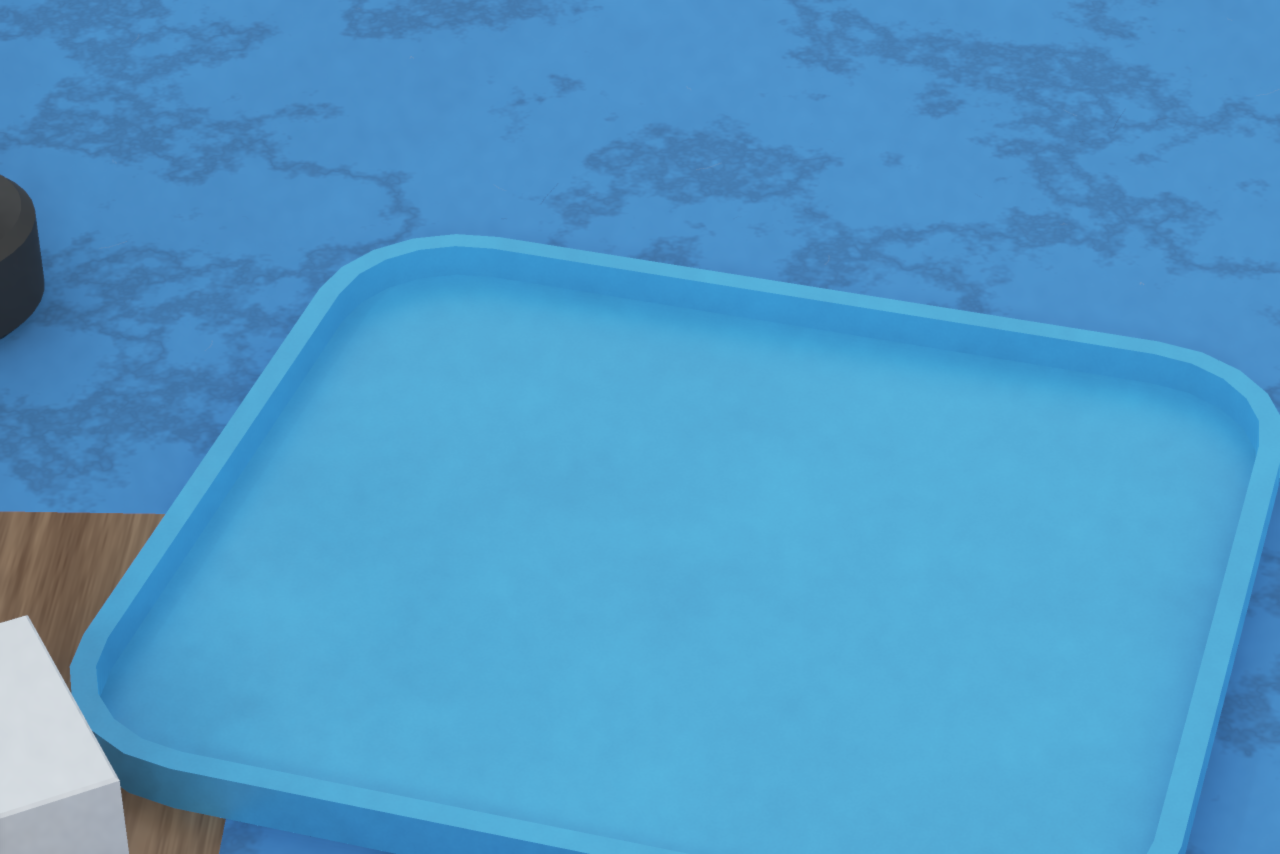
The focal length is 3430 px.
### Find how much deeper the point at (752, 188) is than the point at (497, 748) in this image. Reply in plain English.
The point at (752, 188) is 23.9 cm farther back.

### Range to the tray at (691, 572)? Reply in plain English.
Its depth is about 99.6 cm.

### Tell me the distance from the camera to the point at (887, 491). Reply in plain English.
Estimated at 102.7 cm.

### Where along the depth axis is the point at (619, 647), counting from the camera? Reply in plain English.
Its depth is about 96.8 cm.

### Tell me the distance from the viewpoint to the point at (1050, 423). Reply in plain English.
105.4 cm, roughly.

### If I'm looking through this camera, how far away is the point at (1059, 481)? Reply in plain English.
Its depth is about 103.0 cm.

